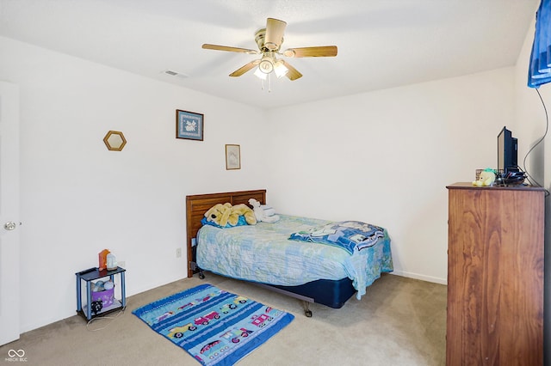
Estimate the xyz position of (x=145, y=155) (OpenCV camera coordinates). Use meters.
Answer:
(-1.50, -0.32, 3.24)

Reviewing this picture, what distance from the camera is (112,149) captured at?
2936 mm

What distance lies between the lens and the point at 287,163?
15.4 feet

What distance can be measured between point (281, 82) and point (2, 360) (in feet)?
11.6

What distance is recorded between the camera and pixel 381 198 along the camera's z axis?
12.2ft

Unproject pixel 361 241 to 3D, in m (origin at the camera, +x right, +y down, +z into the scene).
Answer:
(0.85, 0.58, 2.77)

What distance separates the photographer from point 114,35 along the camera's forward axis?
225 centimetres

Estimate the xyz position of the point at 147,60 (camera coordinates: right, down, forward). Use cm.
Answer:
(-125, -120, 273)

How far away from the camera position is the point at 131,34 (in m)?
2.23

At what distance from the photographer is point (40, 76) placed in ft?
8.13

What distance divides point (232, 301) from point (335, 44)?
2.64m

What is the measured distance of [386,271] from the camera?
135 inches

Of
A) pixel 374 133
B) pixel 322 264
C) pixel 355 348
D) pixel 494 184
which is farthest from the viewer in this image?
pixel 374 133

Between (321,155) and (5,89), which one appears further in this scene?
(321,155)

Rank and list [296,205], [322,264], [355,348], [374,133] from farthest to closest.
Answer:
[296,205] → [374,133] → [322,264] → [355,348]

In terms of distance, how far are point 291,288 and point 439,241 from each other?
75.7 inches

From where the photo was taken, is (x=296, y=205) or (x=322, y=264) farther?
(x=296, y=205)

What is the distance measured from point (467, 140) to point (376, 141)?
101 centimetres

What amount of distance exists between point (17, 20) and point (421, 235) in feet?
14.2

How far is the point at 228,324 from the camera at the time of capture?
245 centimetres

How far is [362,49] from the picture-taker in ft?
8.16

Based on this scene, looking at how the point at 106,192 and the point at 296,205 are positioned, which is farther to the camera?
the point at 296,205

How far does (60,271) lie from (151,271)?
91cm
